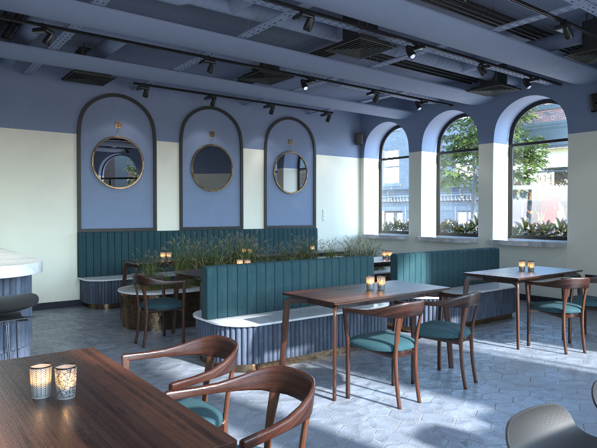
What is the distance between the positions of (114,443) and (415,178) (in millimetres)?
9792

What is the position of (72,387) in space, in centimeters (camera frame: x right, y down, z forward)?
(-84, 61, 200)

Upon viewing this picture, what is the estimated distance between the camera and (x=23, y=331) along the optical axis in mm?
3942

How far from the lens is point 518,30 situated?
706 cm

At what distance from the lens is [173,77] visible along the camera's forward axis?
25.5 feet

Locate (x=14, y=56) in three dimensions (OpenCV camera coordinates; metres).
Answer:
(-3.51, -2.07, 6.64)

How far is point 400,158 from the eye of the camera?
465 inches

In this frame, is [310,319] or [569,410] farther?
[310,319]

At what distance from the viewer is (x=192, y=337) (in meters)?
6.27

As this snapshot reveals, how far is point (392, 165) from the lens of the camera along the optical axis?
1199 cm

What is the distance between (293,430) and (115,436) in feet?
6.99

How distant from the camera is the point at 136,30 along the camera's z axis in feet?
18.8

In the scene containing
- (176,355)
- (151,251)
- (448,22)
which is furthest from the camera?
(151,251)

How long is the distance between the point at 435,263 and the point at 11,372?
5.61 meters

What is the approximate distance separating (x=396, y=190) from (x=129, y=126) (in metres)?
5.86

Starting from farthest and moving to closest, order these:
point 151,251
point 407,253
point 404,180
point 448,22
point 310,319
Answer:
point 404,180 → point 151,251 → point 407,253 → point 448,22 → point 310,319

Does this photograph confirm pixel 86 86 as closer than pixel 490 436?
No

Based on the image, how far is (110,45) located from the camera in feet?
22.8

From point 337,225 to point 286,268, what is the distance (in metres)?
6.22

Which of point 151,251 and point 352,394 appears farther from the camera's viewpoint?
point 151,251

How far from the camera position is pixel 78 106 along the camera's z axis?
27.5 feet

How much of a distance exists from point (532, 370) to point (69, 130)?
7150 mm

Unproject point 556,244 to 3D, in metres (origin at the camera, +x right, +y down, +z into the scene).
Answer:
(4.00, 0.31, 8.40)
